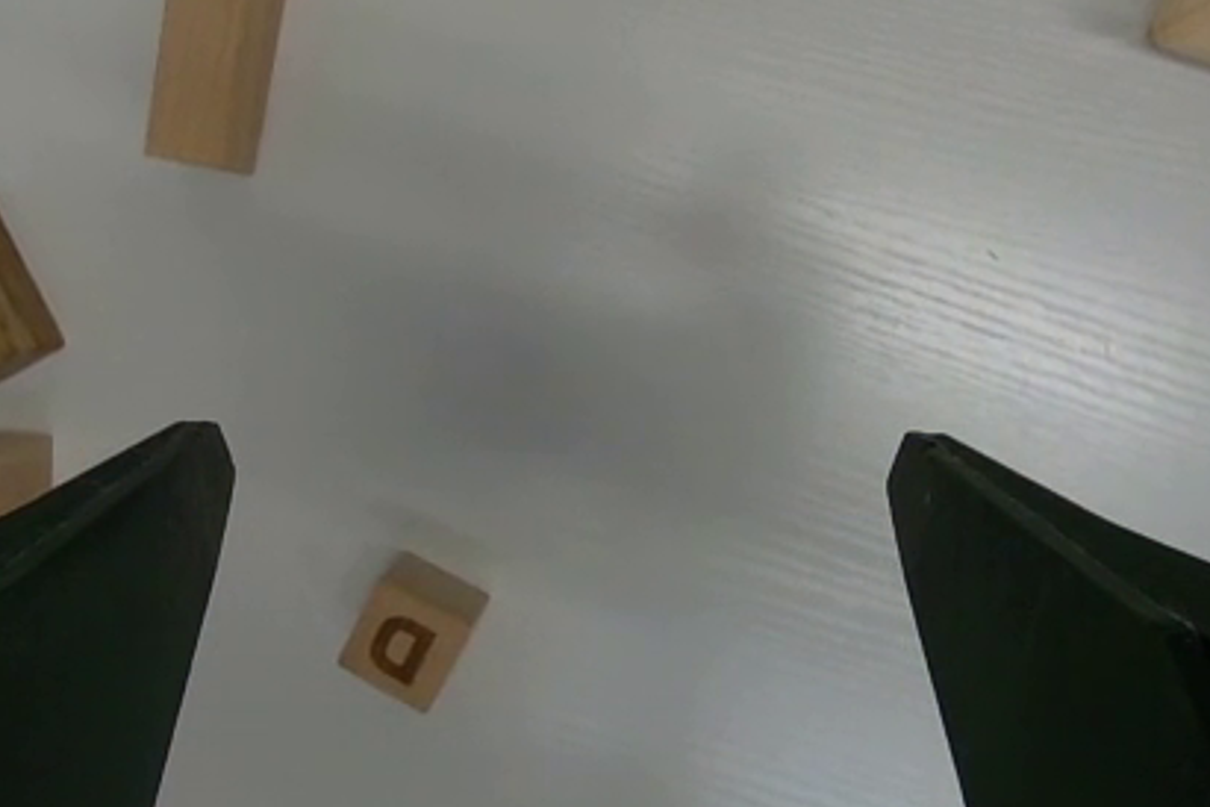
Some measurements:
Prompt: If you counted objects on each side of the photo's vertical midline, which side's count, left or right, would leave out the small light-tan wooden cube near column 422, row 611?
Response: Right

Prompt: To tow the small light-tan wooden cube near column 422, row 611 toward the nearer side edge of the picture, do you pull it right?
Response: No

